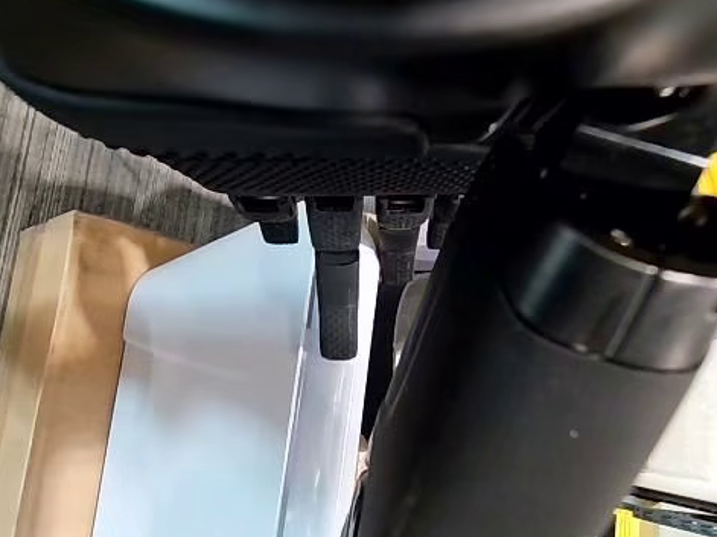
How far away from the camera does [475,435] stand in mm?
61

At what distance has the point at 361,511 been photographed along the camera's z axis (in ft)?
0.271

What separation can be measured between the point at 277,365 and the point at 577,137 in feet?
0.609

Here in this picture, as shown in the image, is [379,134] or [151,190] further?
[151,190]

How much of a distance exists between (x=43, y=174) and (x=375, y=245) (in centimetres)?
52.7

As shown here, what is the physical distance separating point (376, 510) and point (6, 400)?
0.526 meters

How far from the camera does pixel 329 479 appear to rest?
0.190m

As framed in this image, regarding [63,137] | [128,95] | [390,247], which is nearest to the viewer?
[128,95]

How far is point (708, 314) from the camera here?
5.0cm

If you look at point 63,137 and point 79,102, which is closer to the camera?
point 79,102

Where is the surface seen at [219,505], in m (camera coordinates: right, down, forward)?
(-0.071, 0.123, 0.237)

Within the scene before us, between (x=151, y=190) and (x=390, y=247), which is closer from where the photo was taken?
(x=390, y=247)

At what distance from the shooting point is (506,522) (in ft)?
0.211

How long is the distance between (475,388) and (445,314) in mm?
11

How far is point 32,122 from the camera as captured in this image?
1.791ft

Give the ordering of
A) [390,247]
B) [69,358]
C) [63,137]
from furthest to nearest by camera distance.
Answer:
[63,137], [69,358], [390,247]

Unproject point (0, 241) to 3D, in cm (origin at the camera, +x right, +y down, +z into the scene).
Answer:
(-39.1, -2.9, 52.0)

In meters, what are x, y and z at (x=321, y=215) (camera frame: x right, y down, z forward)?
(-0.011, -0.017, 0.150)

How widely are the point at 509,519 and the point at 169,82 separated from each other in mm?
72

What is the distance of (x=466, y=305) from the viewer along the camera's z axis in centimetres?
5.9

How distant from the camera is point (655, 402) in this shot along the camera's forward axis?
0.054 metres

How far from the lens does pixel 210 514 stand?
24.4 centimetres
